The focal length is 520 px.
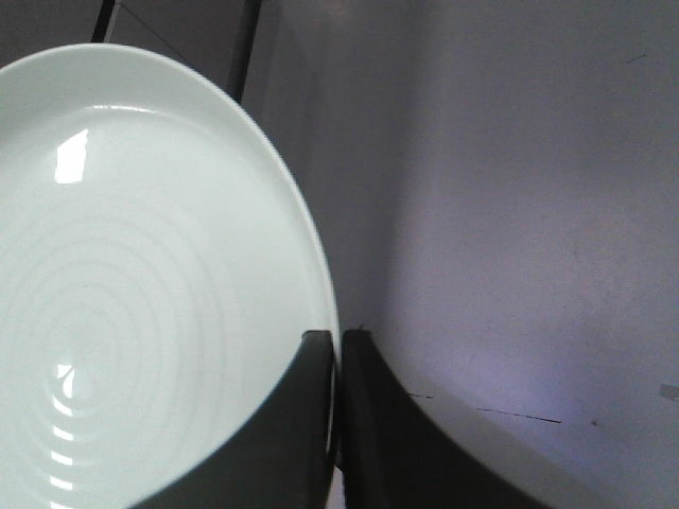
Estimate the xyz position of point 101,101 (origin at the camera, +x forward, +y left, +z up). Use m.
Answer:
(0.166, 0.076, 0.043)

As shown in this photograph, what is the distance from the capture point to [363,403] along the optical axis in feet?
0.28

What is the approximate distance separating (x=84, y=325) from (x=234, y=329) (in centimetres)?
5.1

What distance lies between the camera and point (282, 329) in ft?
0.48

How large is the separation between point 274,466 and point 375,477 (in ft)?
0.04

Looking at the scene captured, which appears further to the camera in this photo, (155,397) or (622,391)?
(622,391)

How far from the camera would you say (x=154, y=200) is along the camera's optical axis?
16.2cm

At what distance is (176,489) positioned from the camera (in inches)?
2.38

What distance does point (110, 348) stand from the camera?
16.1 cm

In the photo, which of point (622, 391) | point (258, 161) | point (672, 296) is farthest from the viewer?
point (672, 296)

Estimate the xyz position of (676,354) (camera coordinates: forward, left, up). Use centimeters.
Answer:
(135.2, -86.1, -30.0)

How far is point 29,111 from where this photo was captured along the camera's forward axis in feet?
0.55

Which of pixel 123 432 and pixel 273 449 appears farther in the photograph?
pixel 123 432

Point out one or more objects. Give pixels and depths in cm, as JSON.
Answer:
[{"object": "plate", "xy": [139, 287], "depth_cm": 16.1}]

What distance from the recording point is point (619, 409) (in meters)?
0.95

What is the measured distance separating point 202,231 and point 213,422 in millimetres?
55

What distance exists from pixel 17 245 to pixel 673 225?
60.83 inches

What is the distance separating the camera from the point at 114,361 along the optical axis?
16.0cm
